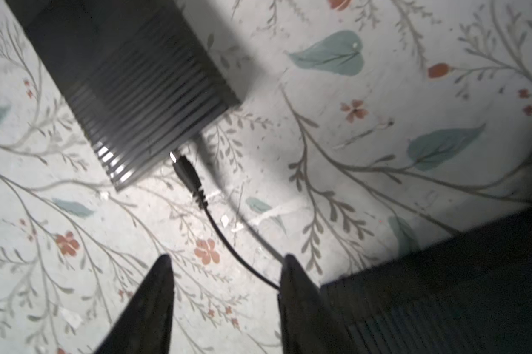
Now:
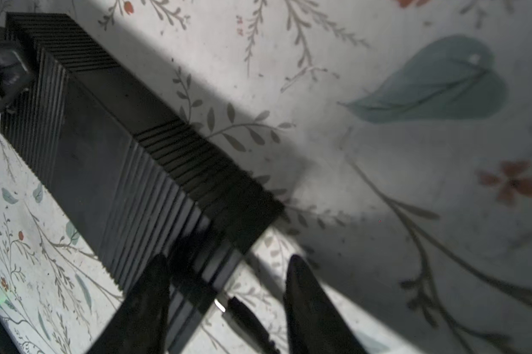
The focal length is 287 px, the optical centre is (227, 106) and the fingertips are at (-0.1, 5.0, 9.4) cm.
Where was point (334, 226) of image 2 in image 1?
[260, 128]
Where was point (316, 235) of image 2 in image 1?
[246, 133]
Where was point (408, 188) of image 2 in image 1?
[308, 108]
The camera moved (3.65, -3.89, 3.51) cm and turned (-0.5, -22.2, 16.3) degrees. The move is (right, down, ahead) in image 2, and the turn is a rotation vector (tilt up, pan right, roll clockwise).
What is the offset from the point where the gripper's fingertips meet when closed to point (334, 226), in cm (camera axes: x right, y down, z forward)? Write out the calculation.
In image 1: (260, 128)
Lens distortion: small
Corrected for the turn = (260, 128) rotated by (0.5, 22.2, -16.3) degrees = (388, 99)
Shift in y = 99 - 226 = -127 px
Pixels from centre = 99 - 106 = -7 px
Depth = (focal length * move down - pixels from centre * move ahead) / shift = (287 * (-3.89) - (-7) * 3.51) / (-127) = (-1116.43 - (-24.57)) / (-127) = -1091.86 / (-127) = 8.6 cm
Right of the camera ~ 3.2 cm
Down from the camera ~ 3.4 cm
Offset = (right, down, depth) - fingertips = (3.2, 3.4, 8.6) - (-0.1, 5.0, 9.4) = (3.3, -1.6, -0.8) cm
If I closed now, would that point be between the fingertips? no
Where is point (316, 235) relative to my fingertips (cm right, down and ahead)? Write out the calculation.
In image 1: (246, 133)
Lens distortion: small
Corrected for the turn = (246, 133) rotated by (0.5, 22.2, -16.3) degrees = (373, 109)
Shift in y = 109 - 235 = -126 px
Pixels from centre = 109 - 106 = 3 px
Depth = (focal length * move down - pixels from centre * move ahead) / shift = (287 * (-3.89) - 3 * 3.51) / (-126) = (-1116.43 - 10.53) / (-126) = -1126.96 / (-126) = 8.9 cm
Right of the camera ~ 2.8 cm
Down from the camera ~ 3.8 cm
Offset = (right, down, depth) - fingertips = (2.8, 3.8, 8.9) - (-0.1, 5.0, 9.4) = (2.9, -1.2, -0.5) cm
If I closed now, would that point be between the fingertips? maybe
